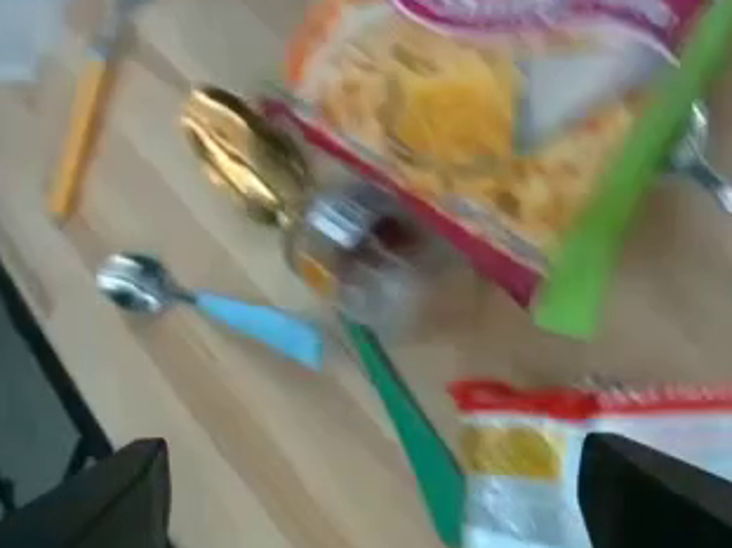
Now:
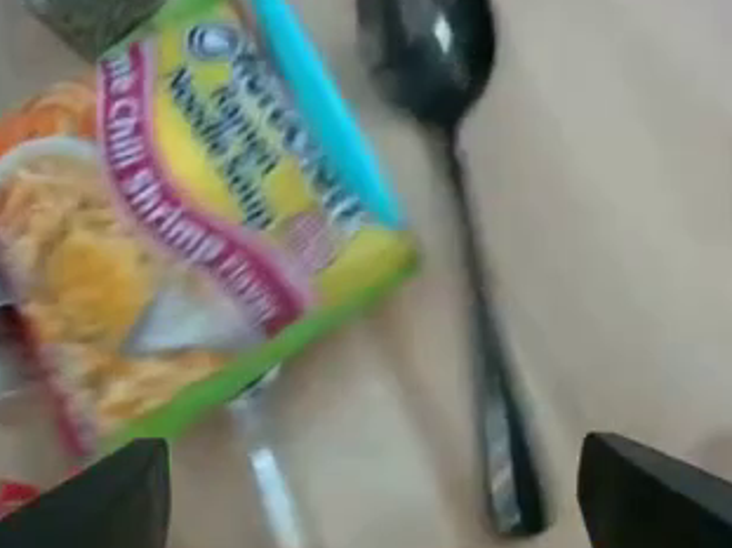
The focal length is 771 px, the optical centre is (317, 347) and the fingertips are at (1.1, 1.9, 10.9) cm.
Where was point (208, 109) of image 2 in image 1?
out of view
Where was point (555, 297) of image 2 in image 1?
out of view
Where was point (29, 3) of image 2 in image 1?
out of view
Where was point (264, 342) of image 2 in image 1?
[676, 58]
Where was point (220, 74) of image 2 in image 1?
out of view
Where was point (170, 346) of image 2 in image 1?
[570, 113]
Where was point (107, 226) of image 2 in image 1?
[434, 56]
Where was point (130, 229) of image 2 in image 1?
[458, 40]
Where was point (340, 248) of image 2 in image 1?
out of view
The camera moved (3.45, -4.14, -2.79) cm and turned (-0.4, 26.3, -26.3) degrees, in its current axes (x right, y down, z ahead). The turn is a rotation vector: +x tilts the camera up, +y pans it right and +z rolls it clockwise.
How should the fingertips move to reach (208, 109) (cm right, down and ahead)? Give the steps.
In image 1: out of view, so can't triangulate
Depth by eye ≈ 23.8 cm
Right of the camera = (x - centre x) × depth / focal length = (208 - 317) × 23.8 / 771 = -3.4 cm
Down from the camera = (y - centre y) × depth / focal length = (109 - 347) × 23.8 / 771 = -7.3 cm
From the fingertips = (right, down, depth) - fingertips = (-3.4, -7.3, 23.8) - (1.1, 1.9, 10.9) = (-4.5, -9.2, 12.9) cm
Is that point where the fingertips would close? no
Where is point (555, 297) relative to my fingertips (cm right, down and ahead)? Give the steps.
In image 1: out of view, so can't triangulate
Depth by eye ≈ 23.9 cm
Right of the camera = (x - centre x) × depth / focal length = (555 - 317) × 23.9 / 771 = 7.4 cm
Down from the camera = (y - centre y) × depth / focal length = (297 - 347) × 23.9 / 771 = -1.5 cm
From the fingertips = (right, down, depth) - fingertips = (7.4, -1.5, 23.9) - (1.1, 1.9, 10.9) = (6.3, -3.4, 13.0) cm
Is that point where the fingertips would close? no
